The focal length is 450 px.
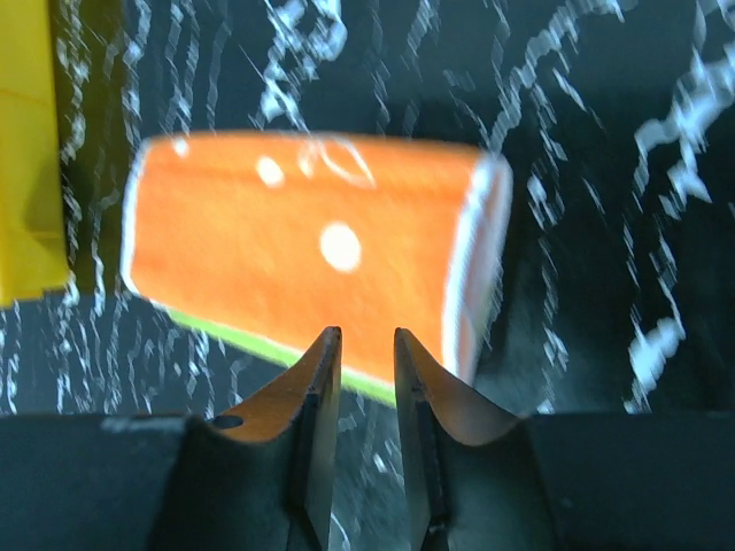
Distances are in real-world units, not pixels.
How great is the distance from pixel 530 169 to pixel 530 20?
0.220 ft

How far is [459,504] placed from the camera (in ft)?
0.192

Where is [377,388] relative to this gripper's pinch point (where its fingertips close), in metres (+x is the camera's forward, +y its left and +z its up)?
(0.090, -0.005, -0.038)

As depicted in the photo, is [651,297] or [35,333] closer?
[651,297]

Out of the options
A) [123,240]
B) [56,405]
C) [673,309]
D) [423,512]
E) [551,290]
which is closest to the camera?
[423,512]

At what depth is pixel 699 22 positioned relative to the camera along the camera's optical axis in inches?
6.70

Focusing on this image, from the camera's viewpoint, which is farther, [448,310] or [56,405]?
[56,405]

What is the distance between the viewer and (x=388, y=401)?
251 millimetres

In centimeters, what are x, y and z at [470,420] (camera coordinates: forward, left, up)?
(7.4, -1.6, -2.3)

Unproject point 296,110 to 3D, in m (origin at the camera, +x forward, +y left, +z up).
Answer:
(0.275, 0.046, 0.104)

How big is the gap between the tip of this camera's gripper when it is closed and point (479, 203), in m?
0.078

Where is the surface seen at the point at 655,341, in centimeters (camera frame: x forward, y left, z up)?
(18.5, -11.8, -2.5)

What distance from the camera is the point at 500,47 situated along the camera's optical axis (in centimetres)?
20.9

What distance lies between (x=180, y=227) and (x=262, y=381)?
0.377 feet

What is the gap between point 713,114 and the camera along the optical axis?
0.170 m

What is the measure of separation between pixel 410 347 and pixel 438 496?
0.186 ft

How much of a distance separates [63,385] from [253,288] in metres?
0.338

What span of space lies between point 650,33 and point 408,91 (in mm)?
109

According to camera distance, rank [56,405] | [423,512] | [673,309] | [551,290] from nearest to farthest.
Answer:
[423,512]
[673,309]
[551,290]
[56,405]

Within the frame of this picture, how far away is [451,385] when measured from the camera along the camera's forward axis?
3.75 inches

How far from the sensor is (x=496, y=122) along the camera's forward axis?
21.2cm

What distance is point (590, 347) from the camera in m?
0.198

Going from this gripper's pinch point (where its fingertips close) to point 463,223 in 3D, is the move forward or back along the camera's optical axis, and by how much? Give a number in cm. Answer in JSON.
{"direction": "forward", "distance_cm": 4.0}

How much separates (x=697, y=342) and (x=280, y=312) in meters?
0.195

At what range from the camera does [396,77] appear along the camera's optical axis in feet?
0.781

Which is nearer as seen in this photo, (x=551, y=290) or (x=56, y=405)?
(x=551, y=290)

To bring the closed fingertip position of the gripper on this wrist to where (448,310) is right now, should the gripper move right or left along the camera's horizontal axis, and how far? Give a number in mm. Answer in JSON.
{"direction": "right", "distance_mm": 35}
